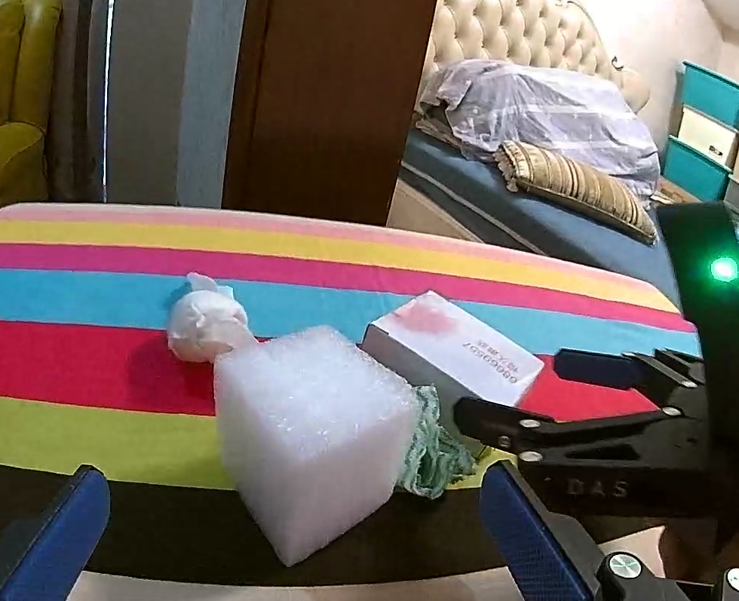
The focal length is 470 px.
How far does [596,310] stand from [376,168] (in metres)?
0.426

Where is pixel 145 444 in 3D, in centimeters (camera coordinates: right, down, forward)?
(-10.0, 6.5, 18.6)

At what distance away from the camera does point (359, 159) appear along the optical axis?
705mm

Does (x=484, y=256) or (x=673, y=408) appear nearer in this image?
(x=673, y=408)

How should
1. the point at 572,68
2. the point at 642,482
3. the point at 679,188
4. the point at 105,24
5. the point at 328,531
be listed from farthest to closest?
the point at 679,188, the point at 572,68, the point at 105,24, the point at 328,531, the point at 642,482

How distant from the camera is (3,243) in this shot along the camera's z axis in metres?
0.296

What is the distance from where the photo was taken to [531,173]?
4.300 feet

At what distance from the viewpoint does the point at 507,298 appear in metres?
0.399

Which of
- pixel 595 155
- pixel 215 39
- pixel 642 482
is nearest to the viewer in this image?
pixel 642 482

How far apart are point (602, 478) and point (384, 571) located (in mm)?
93

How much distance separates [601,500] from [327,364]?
109 mm

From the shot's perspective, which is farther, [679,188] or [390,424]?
[679,188]

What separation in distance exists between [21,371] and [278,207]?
0.521m

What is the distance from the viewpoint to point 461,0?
5.575 feet

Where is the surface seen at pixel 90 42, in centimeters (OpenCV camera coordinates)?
(-85.7, -87.5, 114.2)

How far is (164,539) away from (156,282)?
19.1 cm

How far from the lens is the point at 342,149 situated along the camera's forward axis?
68.1 cm

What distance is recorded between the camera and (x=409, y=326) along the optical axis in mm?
258

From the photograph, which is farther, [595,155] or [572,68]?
[572,68]

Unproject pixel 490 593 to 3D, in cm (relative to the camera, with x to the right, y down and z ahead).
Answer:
(5.7, 12.2, 16.6)

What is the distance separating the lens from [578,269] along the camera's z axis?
512 mm

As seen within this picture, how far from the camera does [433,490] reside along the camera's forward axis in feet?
0.610

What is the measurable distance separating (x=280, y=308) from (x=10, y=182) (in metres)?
0.783
